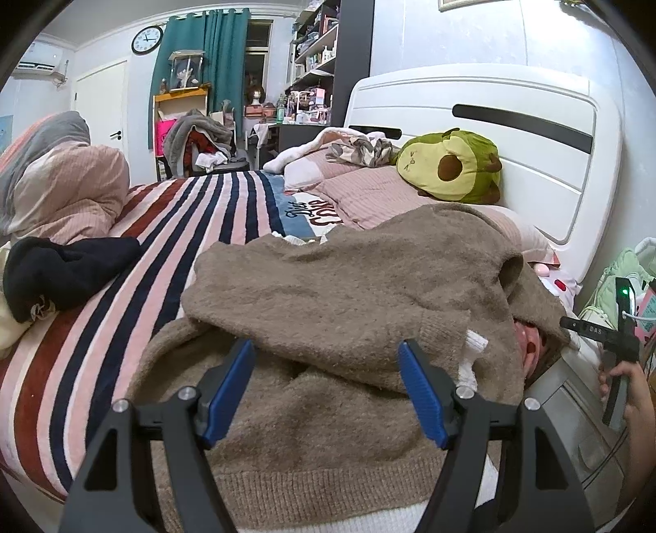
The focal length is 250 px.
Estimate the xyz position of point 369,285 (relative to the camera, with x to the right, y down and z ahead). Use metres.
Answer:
(0.066, 0.015, 0.379)

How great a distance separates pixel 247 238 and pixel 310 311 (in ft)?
1.07

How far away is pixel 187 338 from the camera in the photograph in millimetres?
233

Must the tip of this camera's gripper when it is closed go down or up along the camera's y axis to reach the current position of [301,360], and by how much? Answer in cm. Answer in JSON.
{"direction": "down", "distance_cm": 4.0}

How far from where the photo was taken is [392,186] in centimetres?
71.2

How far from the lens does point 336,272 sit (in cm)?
40.8

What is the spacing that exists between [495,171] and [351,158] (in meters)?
0.54

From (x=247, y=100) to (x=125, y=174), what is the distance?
2.57 m

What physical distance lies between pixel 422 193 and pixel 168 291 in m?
0.69

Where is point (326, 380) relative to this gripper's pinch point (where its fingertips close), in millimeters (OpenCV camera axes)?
(0, 59, 80)

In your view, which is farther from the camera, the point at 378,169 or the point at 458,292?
the point at 378,169

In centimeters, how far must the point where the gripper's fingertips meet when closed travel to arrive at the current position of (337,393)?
10.4

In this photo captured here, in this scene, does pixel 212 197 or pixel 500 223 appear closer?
pixel 500 223

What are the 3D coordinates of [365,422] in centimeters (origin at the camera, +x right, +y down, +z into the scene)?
(3.4, 13.0, 19.4)

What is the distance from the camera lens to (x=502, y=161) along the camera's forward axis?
1.835ft

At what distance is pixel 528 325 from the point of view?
0.31 metres

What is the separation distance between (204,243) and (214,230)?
0.259ft

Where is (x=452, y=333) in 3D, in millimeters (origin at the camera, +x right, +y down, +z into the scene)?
(126, 57, 225)

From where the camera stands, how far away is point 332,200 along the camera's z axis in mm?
756

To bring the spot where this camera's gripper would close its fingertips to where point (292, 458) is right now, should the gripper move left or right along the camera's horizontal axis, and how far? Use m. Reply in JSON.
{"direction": "left", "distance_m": 0.027}

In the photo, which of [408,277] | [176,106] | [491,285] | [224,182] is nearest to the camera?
[491,285]

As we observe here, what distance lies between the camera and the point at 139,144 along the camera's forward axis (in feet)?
6.88

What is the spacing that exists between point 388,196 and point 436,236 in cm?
31.6

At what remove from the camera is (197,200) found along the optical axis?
811 millimetres

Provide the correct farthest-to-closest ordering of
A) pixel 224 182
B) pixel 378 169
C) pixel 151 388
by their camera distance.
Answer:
1. pixel 224 182
2. pixel 378 169
3. pixel 151 388

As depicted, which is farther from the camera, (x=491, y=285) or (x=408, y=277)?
(x=408, y=277)

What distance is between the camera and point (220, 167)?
5.732ft
